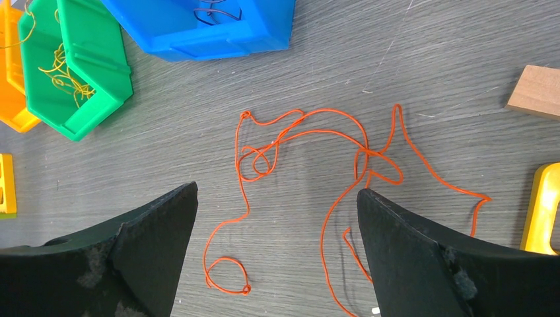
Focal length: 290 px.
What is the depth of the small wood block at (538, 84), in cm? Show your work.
Actual size ~ 2.8 cm
Edge pixels: (532, 114), (543, 66)
Apparent size = sqrt((543 - 532)**2 + (114 - 66)**2) = 49 px
Depth = focal length * actual size / apparent size = 290 * 2.8 / 49 = 16.6 cm
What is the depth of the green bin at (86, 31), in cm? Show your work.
Actual size ~ 13.4 cm
Edge pixels: (24, 74), (126, 63)
Apparent size = sqrt((126 - 24)**2 + (74 - 63)**2) = 103 px
Depth = focal length * actual size / apparent size = 290 * 13.4 / 103 = 37.7 cm
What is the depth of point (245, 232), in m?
0.281
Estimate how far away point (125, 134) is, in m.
0.393
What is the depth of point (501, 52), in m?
0.185
